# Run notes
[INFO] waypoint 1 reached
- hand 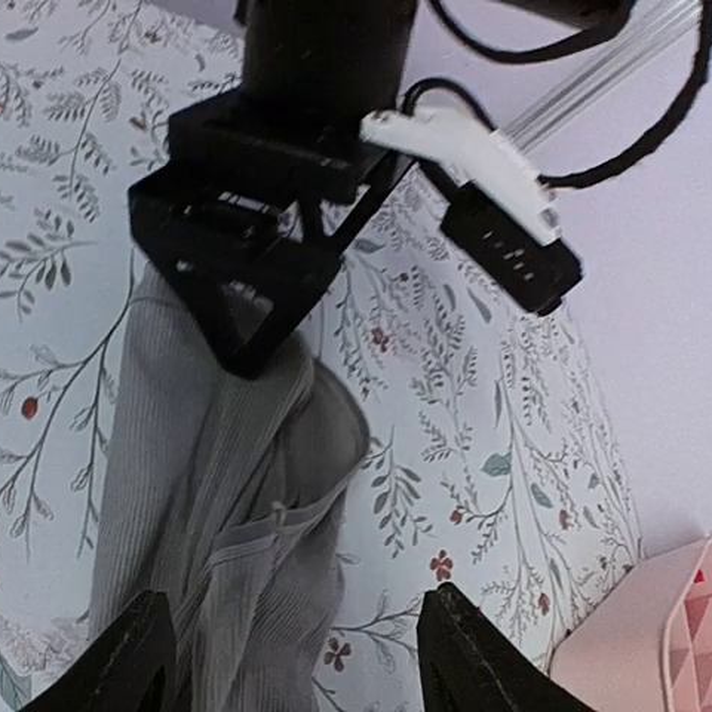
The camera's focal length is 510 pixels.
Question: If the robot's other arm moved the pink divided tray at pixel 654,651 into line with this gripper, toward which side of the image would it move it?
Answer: left

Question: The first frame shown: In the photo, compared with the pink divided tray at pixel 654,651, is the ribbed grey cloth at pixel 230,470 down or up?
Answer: up

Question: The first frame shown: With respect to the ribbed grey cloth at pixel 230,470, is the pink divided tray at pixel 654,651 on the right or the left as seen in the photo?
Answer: right

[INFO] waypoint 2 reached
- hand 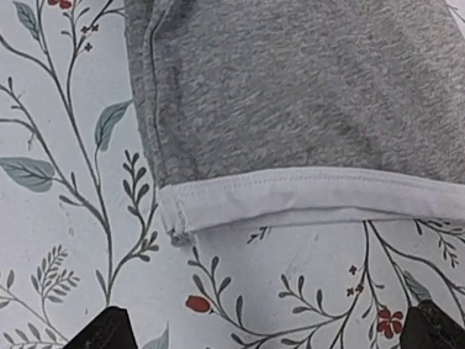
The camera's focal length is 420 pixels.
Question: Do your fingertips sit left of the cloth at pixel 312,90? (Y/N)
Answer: Y

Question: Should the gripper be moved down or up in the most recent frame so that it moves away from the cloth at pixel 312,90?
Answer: down

